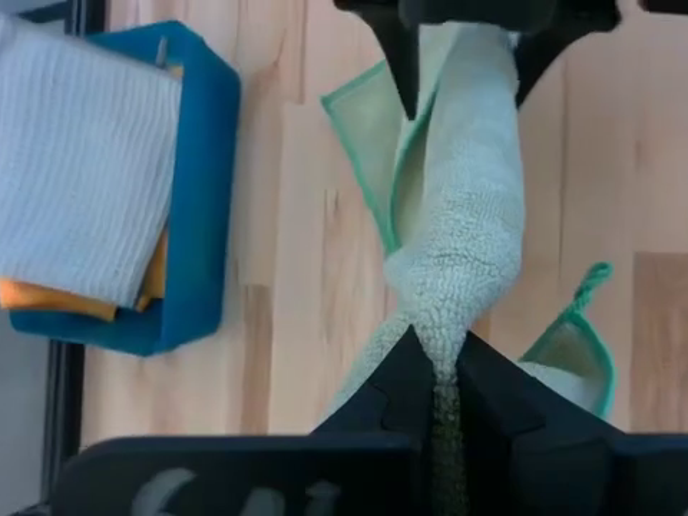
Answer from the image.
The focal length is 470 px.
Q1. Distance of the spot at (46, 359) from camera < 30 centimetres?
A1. no

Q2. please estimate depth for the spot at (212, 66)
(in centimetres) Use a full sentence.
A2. The image puts the spot at (212, 66) at a depth of 38.1 centimetres.

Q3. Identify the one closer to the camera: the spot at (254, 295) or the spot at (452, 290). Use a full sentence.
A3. Of the spot at (254, 295) and the spot at (452, 290), the one in front from the camera's view is the spot at (452, 290).

